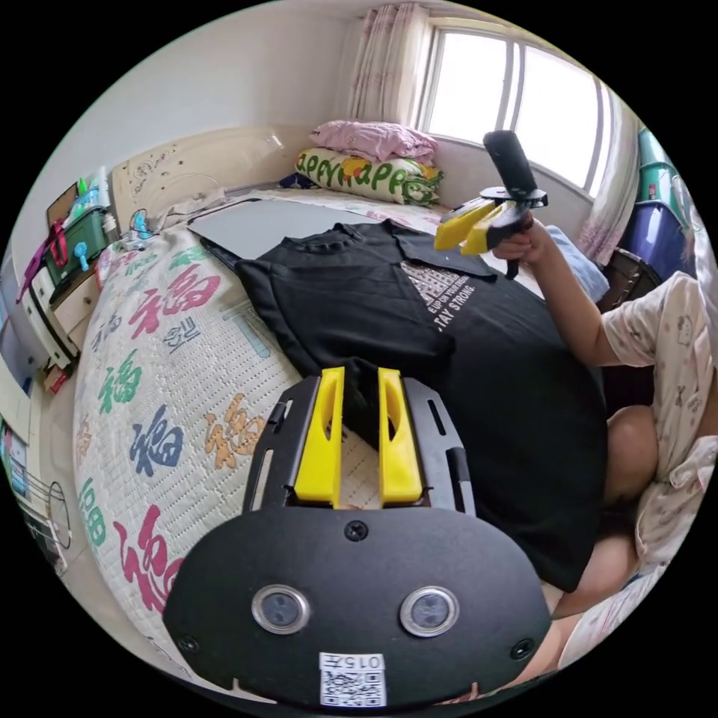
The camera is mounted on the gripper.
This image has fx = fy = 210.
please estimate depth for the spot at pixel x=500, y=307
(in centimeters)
~50.3 centimeters
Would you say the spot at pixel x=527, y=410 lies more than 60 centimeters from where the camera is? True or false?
false
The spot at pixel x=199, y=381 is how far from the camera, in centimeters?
~30.8 centimeters
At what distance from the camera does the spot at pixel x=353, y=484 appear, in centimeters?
~25.2 centimeters
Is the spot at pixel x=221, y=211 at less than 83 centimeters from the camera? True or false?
false
